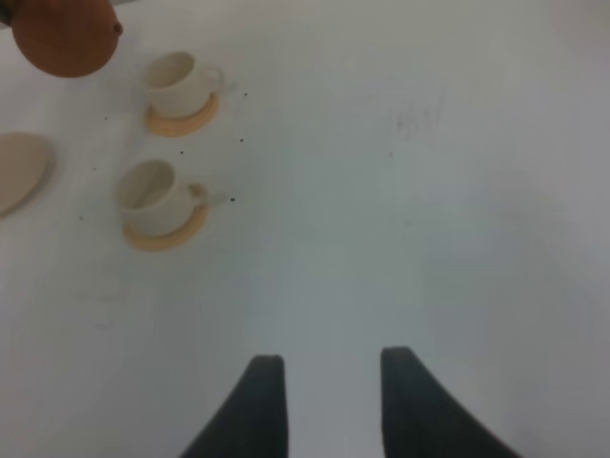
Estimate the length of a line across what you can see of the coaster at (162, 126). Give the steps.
Actual size ≈ 7.3 cm
Opposite edges: (146, 125), (217, 109)
Size in pixels = √((217 − 146)² + (125 − 109)²) = 73 px
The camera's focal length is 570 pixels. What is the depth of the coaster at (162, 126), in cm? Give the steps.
Distance = focal length × actual size ÷ size in pixels = 570 × 7.3 ÷ 73 = 57.0 cm
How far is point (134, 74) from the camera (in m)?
0.643
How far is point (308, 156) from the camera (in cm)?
51.9
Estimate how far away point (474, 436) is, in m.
0.082
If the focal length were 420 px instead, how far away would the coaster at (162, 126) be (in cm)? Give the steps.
Distance = focal length × actual size ÷ size in pixels = 420 × 7.3 ÷ 73 = 42.0 cm
